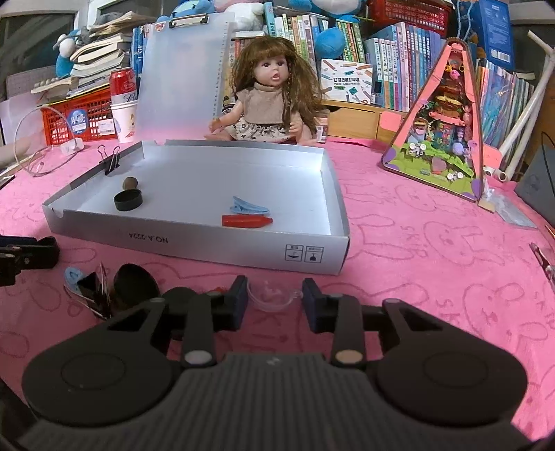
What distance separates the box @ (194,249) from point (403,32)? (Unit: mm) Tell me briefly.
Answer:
The direct distance between the box @ (194,249) and point (403,32) works out to 640 mm.
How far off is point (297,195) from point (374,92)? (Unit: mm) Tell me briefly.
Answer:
From point (374,92) to point (297,195) it is 390 mm.
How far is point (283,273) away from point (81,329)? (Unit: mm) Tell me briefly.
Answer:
Measured point to point, point (283,273) and point (81,329) are 155 mm apart.
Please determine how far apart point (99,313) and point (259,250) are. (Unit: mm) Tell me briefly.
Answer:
The real-world distance between point (99,313) and point (259,250) is approximately 122 mm.
